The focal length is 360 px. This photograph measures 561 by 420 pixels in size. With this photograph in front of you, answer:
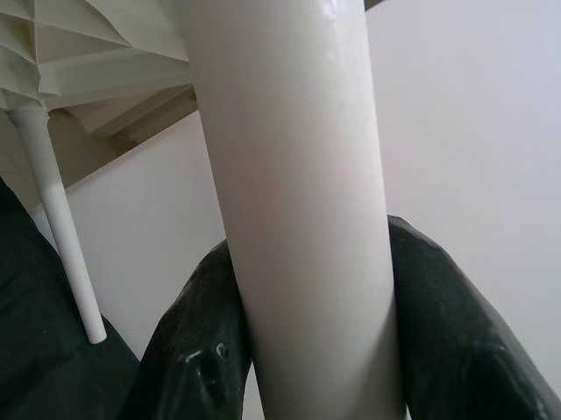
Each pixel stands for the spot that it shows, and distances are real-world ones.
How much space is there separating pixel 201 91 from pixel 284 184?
0.024 meters

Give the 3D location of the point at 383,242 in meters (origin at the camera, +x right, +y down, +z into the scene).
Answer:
(0.020, 0.007, 0.069)

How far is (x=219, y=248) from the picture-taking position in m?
0.083

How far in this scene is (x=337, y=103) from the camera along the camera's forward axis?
0.060 m

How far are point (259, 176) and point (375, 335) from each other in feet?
0.120

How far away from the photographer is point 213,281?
70 mm

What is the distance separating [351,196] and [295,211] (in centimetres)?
1.1

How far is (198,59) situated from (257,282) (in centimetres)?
4.2

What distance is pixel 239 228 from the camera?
0.067 m

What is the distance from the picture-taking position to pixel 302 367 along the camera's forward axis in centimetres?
6.7

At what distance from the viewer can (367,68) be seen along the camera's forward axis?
0.219ft

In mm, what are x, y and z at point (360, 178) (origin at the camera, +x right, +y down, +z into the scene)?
(14, -5, 64)

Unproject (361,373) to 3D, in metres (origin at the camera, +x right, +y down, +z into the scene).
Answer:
(0.015, 0.032, 0.066)

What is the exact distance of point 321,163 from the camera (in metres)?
0.060

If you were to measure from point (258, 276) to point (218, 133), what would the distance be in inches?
1.07

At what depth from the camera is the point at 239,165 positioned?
6.2 centimetres

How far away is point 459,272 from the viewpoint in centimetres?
6.7

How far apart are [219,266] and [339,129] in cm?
3.7
